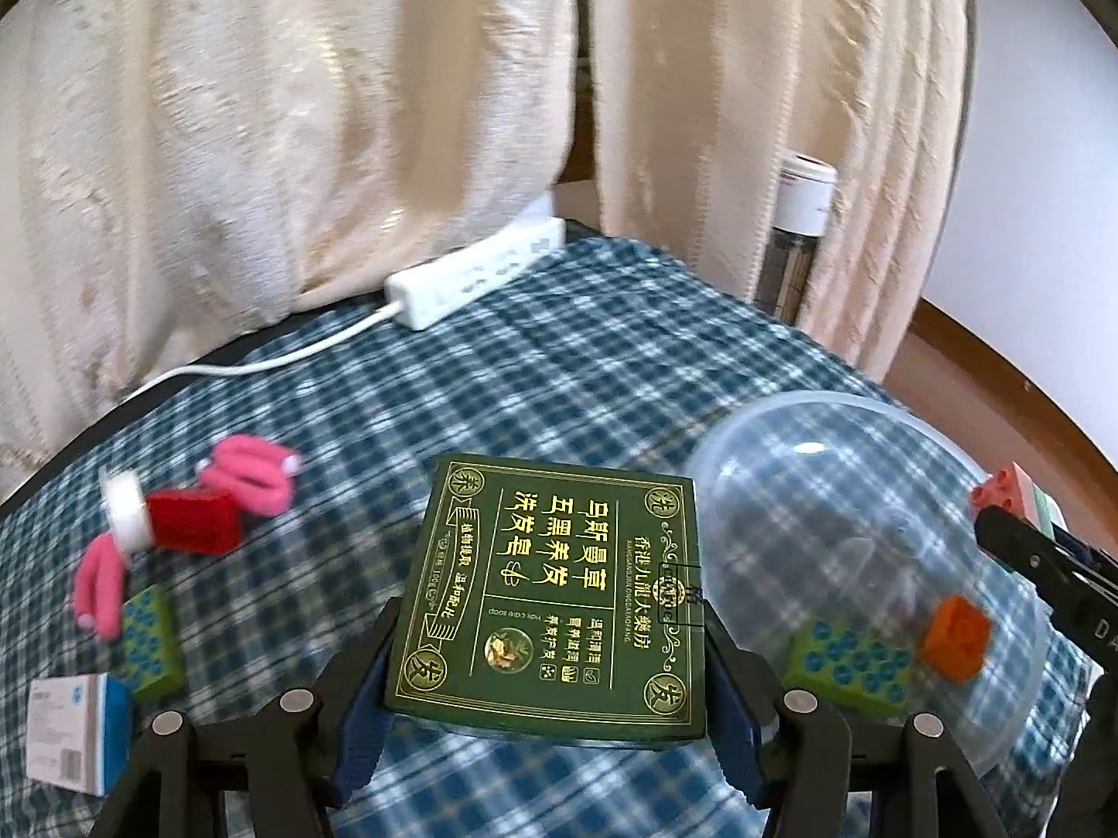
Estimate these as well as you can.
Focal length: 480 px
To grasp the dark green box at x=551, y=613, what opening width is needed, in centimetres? approximately 6.4 centimetres
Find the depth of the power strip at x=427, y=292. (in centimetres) approximately 34.3 centimetres
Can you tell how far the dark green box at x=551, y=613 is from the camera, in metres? approximately 0.096 metres
